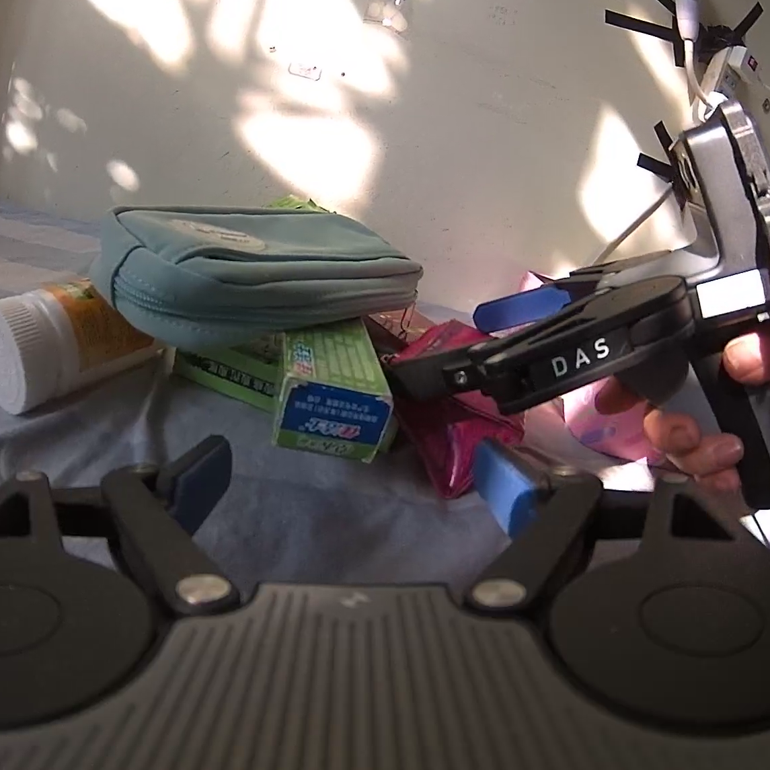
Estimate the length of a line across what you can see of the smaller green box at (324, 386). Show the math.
True size ~ 3.9 cm
Edges: (281, 382), (390, 393)
Apparent size = sqrt((390 - 281)**2 + (393 - 382)**2) = 110 px
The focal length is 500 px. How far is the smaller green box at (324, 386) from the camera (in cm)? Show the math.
Depth = focal length * true size / apparent size = 500 * 3.9 / 110 = 17.7 cm
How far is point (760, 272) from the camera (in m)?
0.13
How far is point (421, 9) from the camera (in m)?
0.44
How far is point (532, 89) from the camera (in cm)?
48.5
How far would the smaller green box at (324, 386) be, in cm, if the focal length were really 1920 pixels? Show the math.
Depth = focal length * true size / apparent size = 1920 * 3.9 / 110 = 68.1 cm
